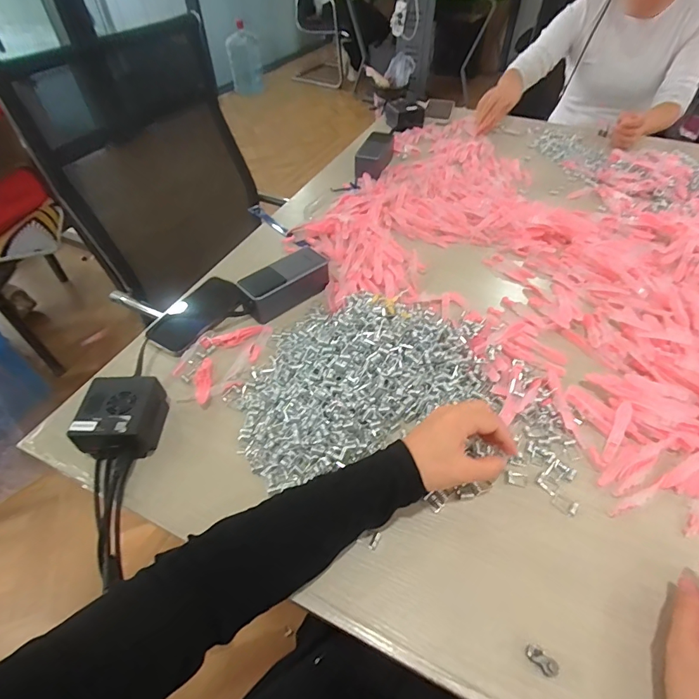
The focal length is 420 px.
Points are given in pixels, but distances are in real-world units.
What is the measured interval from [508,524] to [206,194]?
139.6cm

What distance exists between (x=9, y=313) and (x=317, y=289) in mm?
1262

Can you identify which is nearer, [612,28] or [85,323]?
[612,28]

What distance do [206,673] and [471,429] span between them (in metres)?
0.880

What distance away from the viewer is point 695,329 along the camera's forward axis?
1.757 ft

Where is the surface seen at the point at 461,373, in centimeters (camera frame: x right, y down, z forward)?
(13.5, 2.9, 50.3)

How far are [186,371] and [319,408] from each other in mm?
185

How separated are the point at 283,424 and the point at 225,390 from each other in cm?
9.4

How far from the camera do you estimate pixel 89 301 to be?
1567 mm

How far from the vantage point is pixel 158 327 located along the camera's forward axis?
57.1cm

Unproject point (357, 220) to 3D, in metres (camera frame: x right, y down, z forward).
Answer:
(0.013, -0.219, 0.707)

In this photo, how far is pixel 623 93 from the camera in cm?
104.8

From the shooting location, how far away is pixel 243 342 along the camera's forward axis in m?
0.546

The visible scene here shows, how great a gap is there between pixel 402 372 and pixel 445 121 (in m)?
0.792

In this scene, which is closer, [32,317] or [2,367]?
[2,367]

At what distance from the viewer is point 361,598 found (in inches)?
14.35

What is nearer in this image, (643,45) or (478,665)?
(478,665)

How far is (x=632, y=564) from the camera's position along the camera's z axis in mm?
376

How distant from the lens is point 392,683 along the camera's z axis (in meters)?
0.534

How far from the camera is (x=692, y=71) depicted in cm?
95.2

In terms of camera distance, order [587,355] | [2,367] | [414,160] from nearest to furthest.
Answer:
1. [587,355]
2. [414,160]
3. [2,367]

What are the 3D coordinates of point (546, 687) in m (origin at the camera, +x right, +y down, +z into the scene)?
(0.151, 0.259, 0.319)

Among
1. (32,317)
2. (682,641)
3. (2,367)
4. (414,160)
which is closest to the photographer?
(682,641)
